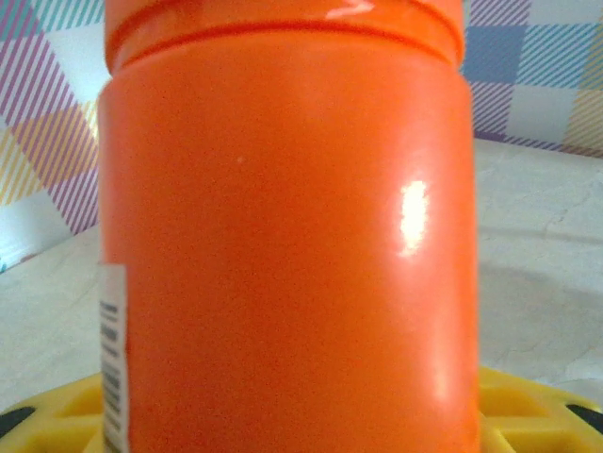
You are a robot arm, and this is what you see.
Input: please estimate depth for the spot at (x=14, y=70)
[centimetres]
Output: Around 44.4cm.
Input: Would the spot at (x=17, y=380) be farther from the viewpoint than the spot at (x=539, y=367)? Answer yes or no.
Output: Yes
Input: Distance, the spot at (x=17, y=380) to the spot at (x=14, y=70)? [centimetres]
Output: Estimated: 35.8cm.
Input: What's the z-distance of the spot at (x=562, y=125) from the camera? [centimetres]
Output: Its depth is about 59.1cm.
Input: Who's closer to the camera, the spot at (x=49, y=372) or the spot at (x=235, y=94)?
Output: The spot at (x=235, y=94).
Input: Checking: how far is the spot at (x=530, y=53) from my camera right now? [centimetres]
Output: The camera is 57.1cm from the spot at (x=530, y=53).
